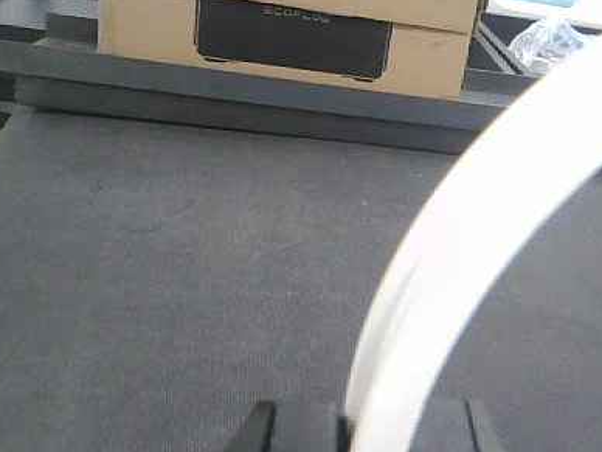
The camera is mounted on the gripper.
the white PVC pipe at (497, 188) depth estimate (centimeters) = 8.9
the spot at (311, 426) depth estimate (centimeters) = 10.2
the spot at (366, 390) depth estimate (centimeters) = 9.6
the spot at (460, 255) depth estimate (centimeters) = 9.0
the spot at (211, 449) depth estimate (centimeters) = 51.6
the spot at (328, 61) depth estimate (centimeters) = 97.5
